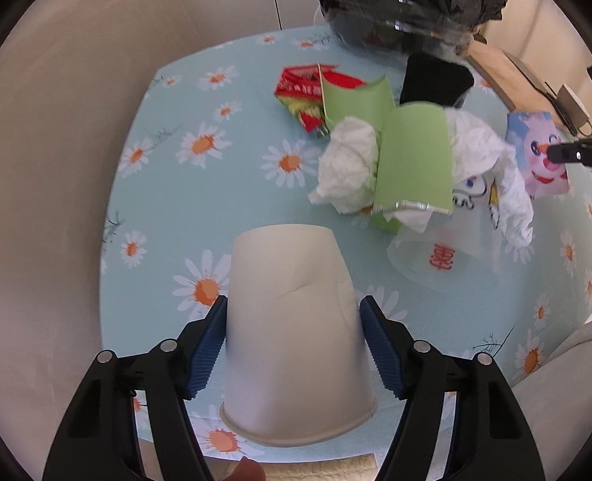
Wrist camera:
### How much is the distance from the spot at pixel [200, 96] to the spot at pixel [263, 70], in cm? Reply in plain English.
Between the spot at pixel [200, 96] and the spot at pixel [263, 70], the distance is 9.4 cm.

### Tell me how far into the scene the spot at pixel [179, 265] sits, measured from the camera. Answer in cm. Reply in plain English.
The range from the camera to the spot at pixel [179, 265] is 19.0 cm.

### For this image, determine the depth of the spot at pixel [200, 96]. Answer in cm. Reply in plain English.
The estimated depth of the spot at pixel [200, 96] from the camera is 25.9 cm.

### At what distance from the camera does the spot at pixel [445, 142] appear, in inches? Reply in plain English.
From the lens, the spot at pixel [445, 142] is about 4.4 in away.

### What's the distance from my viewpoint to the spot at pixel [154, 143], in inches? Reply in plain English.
The spot at pixel [154, 143] lies at roughly 9.5 in from the camera.

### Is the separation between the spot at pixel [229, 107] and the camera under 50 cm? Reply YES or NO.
YES

